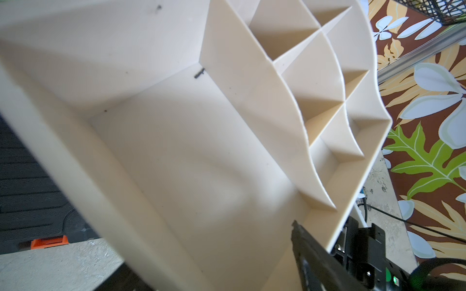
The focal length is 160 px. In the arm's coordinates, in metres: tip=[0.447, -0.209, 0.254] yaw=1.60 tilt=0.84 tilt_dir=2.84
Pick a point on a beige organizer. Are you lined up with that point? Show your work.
Beige organizer: at (114, 105)
Where the gripper would land if it went straight down: (227, 232)
Error right in the picture ≈ -0.071 m
Error up in the picture ≈ 0.067 m
Picture right, in the arm's axes = (cos(yaw), sin(yaw)) = (cos(1.60), sin(1.60)) = (-0.029, 1.000)
Picture up, in the arm's axes = (-sin(yaw), cos(yaw)) = (-1.000, -0.029)
Move = error right × picture right + error up × picture up = -0.071 × (-0.029, 1.000) + 0.067 × (-1.000, -0.029) = (-0.065, -0.073) m
Goal = tip + move = (0.447, -0.209) + (-0.065, -0.073) = (0.382, -0.282) m
Distance to move = √((-0.065)² + (-0.073)²) = 0.098 m
Lined up (within 0.02 m)? 0.098 ≥ 0.02, so no
